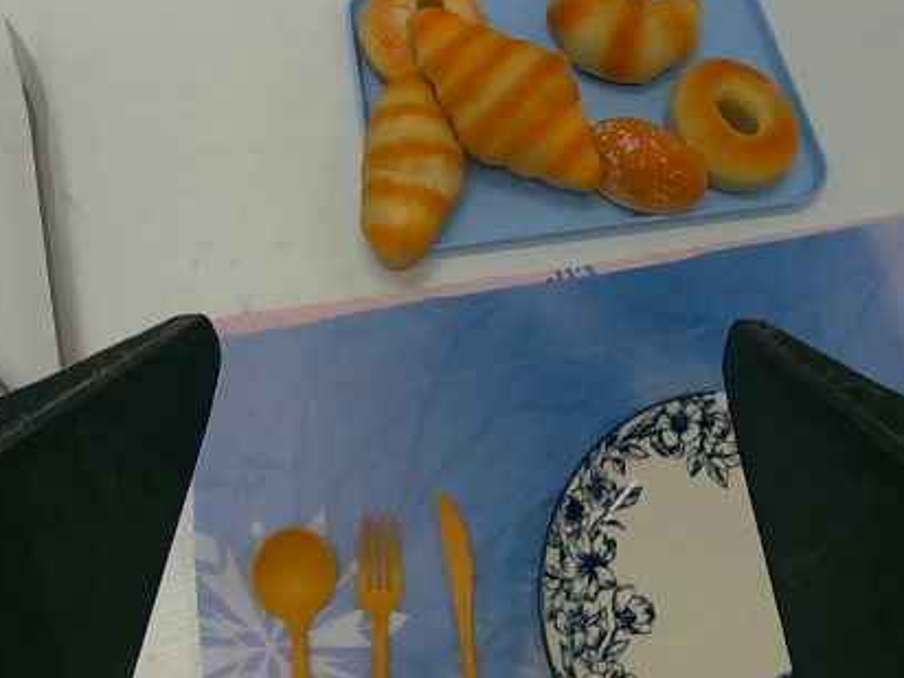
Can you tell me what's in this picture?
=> Two dark gripper fingers reach over a white table with assorted breads on a tray, a blue snowflake mat, a floral-rimmed plate and some cutlery.
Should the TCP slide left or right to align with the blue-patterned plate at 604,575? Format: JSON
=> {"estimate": "right"}
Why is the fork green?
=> It isn't green; it's orange-yellow.
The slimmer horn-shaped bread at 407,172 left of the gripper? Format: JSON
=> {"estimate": true}
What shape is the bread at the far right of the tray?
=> A ring with a hole in the middle.
